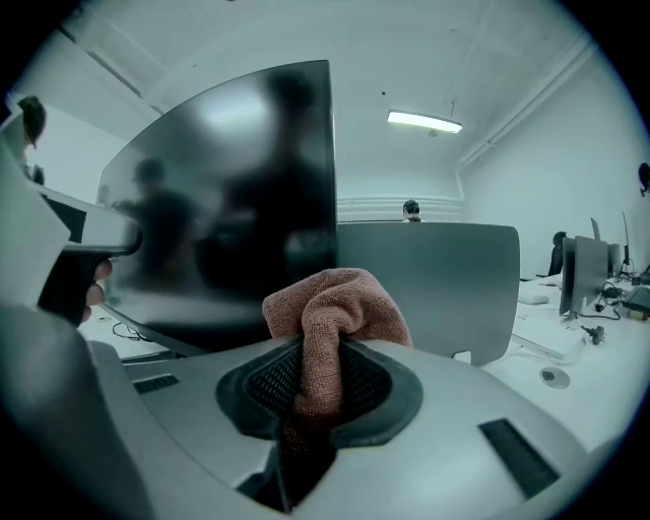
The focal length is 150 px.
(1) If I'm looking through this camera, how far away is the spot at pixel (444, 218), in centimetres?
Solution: 288.6cm, roughly.
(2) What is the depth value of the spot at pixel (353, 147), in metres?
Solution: Looks like 2.690m.
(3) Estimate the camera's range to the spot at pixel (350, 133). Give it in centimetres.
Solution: Approximately 237.5cm.
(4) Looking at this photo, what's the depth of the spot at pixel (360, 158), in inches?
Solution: I'd say 112.4in.
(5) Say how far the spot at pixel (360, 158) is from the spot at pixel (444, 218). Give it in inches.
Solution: Roughly 90.1in.
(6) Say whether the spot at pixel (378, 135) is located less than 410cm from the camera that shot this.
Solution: yes
